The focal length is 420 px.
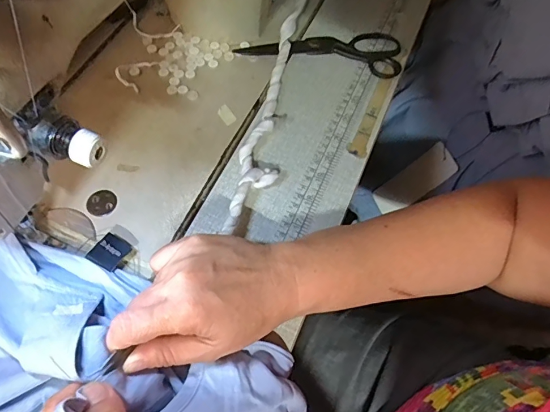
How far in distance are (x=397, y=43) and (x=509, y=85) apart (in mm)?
138

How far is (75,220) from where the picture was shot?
1.093 ft

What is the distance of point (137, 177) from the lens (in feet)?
1.169

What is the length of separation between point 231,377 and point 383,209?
387mm

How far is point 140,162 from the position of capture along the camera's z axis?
0.364 m

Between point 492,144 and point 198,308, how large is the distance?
16.69 inches

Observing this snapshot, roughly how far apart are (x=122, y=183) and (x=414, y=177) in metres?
0.397

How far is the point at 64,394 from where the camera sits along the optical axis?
223 millimetres

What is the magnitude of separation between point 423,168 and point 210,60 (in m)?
0.318

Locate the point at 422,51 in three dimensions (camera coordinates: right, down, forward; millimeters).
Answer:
(201, -210, 577)

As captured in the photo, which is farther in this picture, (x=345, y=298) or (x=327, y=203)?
(x=327, y=203)

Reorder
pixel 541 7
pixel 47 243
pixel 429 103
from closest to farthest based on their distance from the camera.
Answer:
pixel 47 243 → pixel 541 7 → pixel 429 103

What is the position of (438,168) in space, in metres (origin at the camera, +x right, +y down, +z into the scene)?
(0.210, -0.048, 0.549)

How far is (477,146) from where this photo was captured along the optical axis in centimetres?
51.6

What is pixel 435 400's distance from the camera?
38.5 cm

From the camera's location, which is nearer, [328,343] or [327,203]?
[327,203]

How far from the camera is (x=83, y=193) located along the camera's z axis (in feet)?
1.133

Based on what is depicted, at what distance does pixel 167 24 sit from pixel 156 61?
0.193 feet

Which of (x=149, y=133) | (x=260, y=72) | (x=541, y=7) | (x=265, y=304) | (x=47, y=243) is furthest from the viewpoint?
(x=541, y=7)

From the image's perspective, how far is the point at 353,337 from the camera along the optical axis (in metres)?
0.474

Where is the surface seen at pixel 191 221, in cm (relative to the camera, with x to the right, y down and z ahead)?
(-7.0, 1.3, 34.4)

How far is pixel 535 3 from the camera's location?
473 millimetres
